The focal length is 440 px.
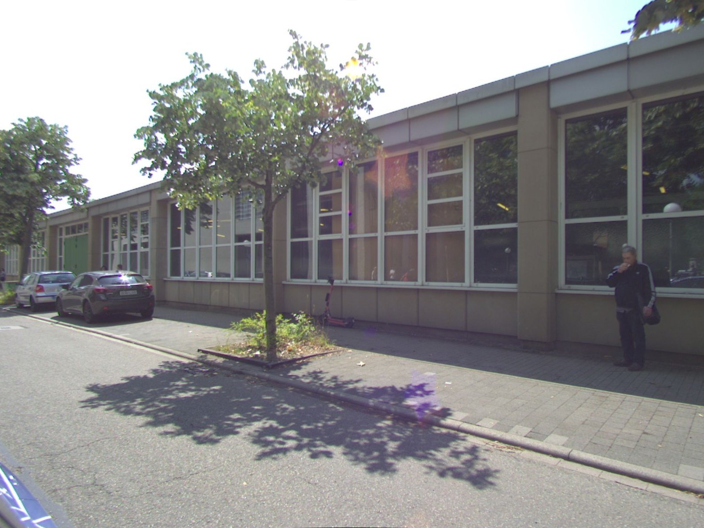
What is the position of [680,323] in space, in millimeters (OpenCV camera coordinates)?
(4949, 865, 6579)

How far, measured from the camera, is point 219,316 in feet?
47.4

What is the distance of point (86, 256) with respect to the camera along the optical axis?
974 inches

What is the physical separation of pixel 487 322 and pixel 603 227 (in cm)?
264

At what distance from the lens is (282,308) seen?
12805 millimetres

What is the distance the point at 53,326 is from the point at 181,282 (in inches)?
190

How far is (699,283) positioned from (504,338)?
3.15 metres

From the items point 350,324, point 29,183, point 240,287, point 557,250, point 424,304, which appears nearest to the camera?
point 557,250

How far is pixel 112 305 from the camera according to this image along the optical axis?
485 inches

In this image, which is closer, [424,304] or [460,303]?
[460,303]

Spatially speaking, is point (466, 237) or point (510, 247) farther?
point (510, 247)

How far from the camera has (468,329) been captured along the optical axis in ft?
29.2

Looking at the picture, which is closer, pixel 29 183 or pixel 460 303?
pixel 460 303

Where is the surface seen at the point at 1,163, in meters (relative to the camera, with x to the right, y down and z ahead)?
(-15.57, -4.33, 19.63)

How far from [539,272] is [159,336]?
27.6 ft

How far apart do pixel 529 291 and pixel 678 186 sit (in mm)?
19483

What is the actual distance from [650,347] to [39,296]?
18.4 meters

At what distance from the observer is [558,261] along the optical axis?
7761 mm

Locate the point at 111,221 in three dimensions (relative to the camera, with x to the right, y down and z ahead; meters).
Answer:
(-12.28, -2.14, 22.49)

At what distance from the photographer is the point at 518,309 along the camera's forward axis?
8201 mm

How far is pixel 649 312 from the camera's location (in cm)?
611

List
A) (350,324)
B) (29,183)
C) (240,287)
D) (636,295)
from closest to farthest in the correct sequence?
(636,295) → (350,324) → (240,287) → (29,183)

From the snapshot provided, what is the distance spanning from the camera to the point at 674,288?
6865 mm
